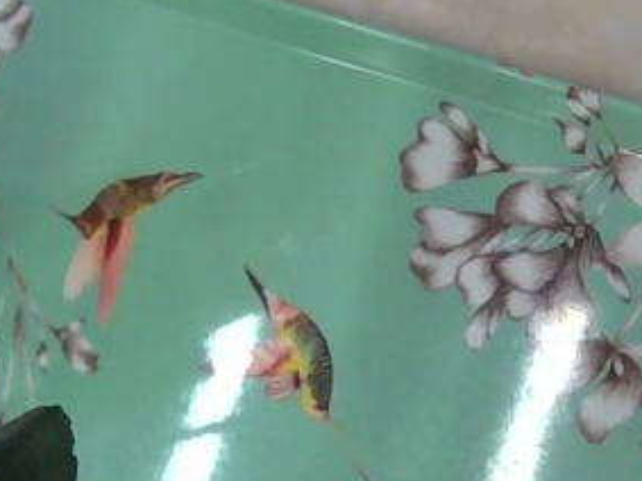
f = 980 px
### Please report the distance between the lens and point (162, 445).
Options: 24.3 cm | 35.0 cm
35.0 cm

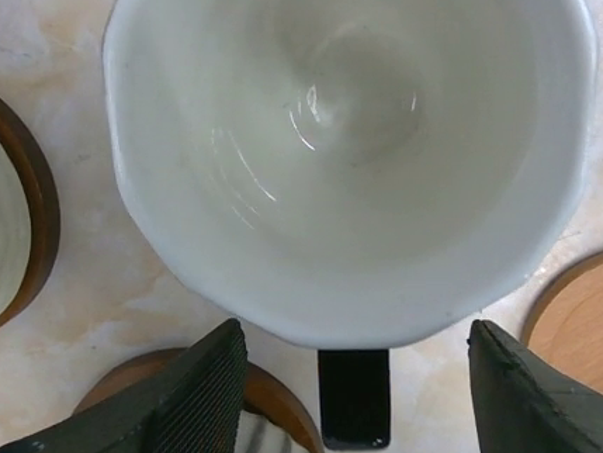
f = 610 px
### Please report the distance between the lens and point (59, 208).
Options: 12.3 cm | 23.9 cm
23.9 cm

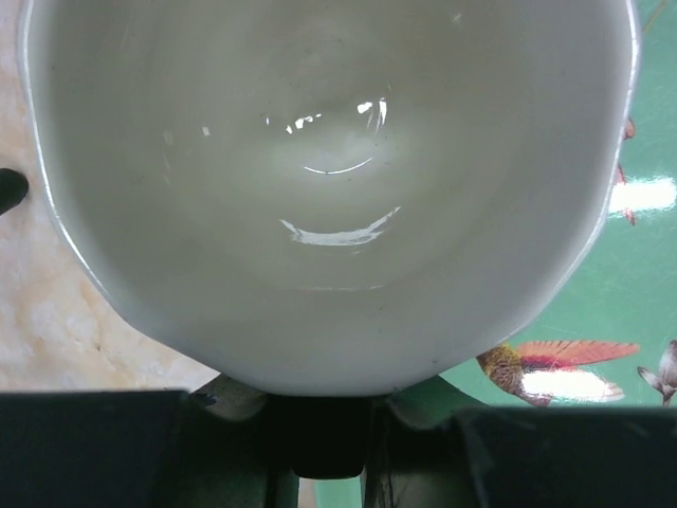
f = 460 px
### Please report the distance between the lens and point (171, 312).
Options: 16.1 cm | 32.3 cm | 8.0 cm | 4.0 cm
8.0 cm

